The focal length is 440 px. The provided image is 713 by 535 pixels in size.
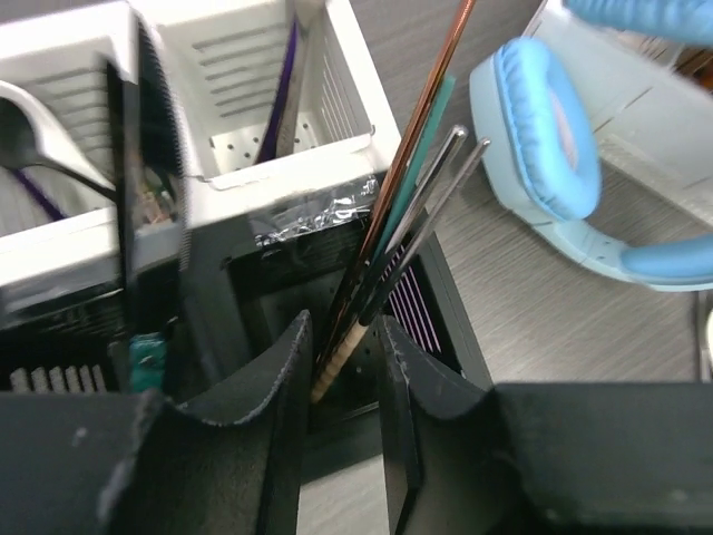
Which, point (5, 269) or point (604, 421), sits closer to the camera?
point (604, 421)

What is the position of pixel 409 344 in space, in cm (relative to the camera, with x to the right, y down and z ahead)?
(1.4, 2.0, 11.5)

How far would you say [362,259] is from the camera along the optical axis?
0.18m

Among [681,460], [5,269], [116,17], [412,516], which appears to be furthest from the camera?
[116,17]

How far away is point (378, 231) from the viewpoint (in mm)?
181

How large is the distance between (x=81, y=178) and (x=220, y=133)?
9.4 cm

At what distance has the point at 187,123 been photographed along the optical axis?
183 millimetres

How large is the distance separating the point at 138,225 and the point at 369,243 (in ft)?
0.29

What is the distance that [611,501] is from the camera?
0.03m

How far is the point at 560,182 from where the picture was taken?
25.3 centimetres

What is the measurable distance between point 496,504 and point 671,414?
0.02 meters

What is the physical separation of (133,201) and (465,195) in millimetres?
250

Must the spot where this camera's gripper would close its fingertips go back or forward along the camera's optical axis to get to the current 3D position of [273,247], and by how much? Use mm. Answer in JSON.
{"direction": "forward", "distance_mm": 28}

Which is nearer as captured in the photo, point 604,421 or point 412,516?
point 604,421

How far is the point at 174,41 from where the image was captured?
0.20m

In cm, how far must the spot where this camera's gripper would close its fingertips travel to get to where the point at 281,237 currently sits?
4.8

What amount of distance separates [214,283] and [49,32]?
0.418 ft

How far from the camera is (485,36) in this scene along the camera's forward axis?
13.96 inches

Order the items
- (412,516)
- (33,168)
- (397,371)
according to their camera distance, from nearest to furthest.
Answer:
1. (412,516)
2. (397,371)
3. (33,168)

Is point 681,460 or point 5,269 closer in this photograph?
point 681,460

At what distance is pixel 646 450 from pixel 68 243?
0.621 feet

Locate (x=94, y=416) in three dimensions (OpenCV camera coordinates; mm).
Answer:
(-20, 11, 33)

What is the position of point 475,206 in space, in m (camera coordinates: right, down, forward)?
(0.088, -0.047, 0.326)

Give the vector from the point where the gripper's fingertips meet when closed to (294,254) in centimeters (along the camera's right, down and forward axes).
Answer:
(-2.5, -2.5, 4.9)

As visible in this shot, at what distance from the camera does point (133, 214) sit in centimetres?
13.0

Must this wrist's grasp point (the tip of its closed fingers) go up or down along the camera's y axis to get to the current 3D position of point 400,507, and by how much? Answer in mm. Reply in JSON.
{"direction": "down", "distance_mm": 29}

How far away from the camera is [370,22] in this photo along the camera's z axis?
0.35 m
